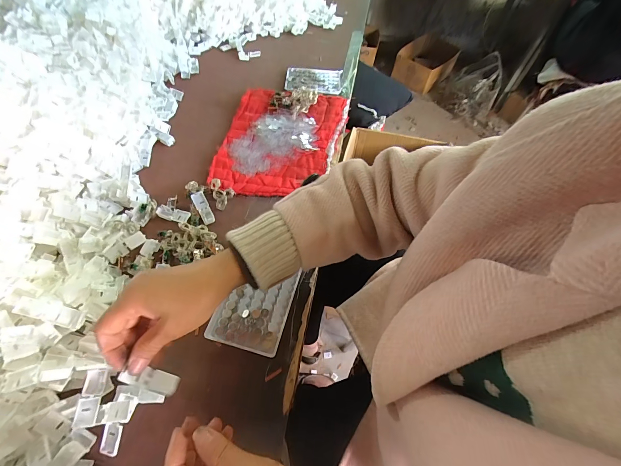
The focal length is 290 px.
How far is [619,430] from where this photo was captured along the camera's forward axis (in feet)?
0.456

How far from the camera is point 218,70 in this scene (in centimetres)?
72.6

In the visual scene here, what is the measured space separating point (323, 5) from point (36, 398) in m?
1.137

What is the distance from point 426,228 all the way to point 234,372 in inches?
10.85

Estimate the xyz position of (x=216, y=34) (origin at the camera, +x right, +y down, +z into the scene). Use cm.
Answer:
(-25.6, -54.0, 78.7)

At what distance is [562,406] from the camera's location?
0.167m

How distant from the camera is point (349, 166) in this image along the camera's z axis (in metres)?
0.335

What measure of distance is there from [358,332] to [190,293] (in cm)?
27.1

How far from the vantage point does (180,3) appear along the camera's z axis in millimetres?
786

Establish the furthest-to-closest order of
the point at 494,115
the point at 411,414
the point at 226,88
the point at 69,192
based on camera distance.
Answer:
1. the point at 494,115
2. the point at 226,88
3. the point at 69,192
4. the point at 411,414

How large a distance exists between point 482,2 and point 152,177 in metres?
2.368

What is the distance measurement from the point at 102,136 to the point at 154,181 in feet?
0.347

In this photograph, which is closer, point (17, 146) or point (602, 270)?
point (602, 270)

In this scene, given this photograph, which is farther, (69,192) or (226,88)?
(226,88)

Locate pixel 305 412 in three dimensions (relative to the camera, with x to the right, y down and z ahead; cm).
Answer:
(-1.2, 42.7, 68.9)

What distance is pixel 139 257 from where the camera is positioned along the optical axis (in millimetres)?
406

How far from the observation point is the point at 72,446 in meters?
0.280

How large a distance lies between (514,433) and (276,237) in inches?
8.89

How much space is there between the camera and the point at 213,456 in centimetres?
22.1

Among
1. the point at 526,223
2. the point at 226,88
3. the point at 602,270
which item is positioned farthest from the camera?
the point at 226,88

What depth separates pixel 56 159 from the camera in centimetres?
43.4

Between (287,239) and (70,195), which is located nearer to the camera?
(287,239)

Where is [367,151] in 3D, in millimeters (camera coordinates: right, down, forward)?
(209, -297, 1053)
